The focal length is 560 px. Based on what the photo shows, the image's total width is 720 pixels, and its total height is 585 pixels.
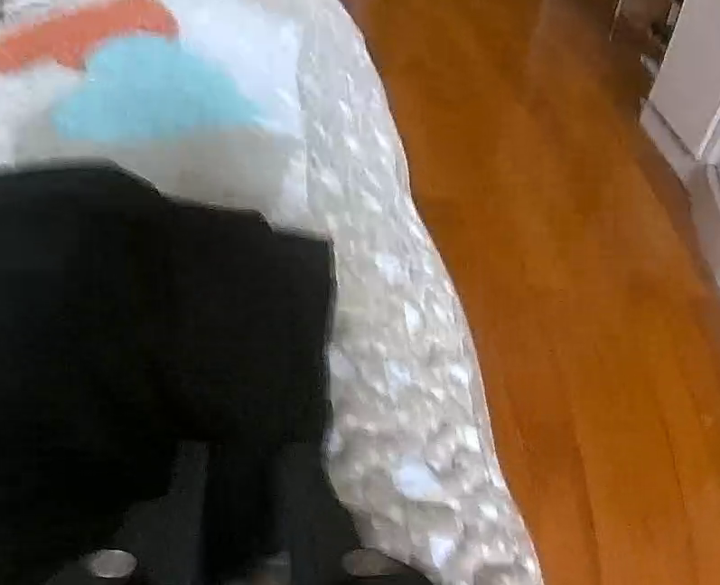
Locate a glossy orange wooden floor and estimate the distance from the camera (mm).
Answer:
[567, 252], 1003 mm

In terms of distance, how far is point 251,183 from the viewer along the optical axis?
0.215 m

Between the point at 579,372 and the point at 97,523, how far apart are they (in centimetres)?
83.8

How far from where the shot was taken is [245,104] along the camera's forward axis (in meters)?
0.242

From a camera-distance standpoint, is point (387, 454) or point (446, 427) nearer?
point (387, 454)

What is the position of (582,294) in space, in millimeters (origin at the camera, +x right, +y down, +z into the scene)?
(400, 0, 941)

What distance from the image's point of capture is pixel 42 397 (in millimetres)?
108

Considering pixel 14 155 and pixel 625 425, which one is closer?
pixel 14 155

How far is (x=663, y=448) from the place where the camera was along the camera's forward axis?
768 millimetres

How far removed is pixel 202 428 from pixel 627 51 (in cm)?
217.1

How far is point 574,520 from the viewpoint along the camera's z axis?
2.234 feet

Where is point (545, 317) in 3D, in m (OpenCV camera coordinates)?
(0.311, 0.039, 0.894)

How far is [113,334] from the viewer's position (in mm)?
117

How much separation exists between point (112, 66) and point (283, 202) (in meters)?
0.118

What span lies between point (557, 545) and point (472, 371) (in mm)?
572

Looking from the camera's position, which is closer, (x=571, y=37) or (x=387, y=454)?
(x=387, y=454)

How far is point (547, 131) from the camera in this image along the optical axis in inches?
50.27

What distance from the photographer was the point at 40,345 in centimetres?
11.1
